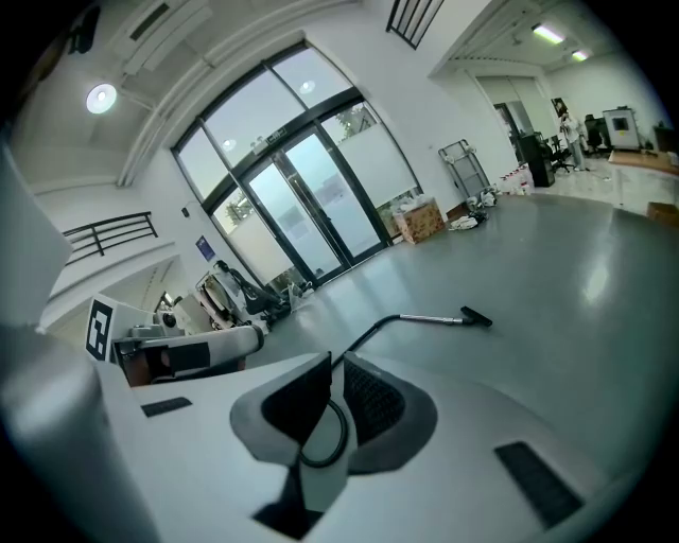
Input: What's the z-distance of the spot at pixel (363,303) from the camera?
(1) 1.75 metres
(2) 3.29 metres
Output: (1) 1.75 metres
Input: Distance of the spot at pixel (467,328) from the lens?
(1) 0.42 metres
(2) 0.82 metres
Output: (2) 0.82 metres
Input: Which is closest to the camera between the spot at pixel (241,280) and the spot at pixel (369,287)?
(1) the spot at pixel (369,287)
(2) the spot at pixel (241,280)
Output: (1) the spot at pixel (369,287)
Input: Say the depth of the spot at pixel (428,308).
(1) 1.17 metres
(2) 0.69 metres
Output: (1) 1.17 metres
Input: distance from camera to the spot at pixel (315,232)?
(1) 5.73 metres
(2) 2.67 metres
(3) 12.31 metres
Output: (2) 2.67 metres
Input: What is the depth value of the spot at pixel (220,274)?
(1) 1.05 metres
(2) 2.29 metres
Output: (2) 2.29 metres
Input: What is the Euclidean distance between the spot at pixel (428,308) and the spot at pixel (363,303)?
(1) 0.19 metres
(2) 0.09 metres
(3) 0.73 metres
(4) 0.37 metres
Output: (3) 0.73 metres
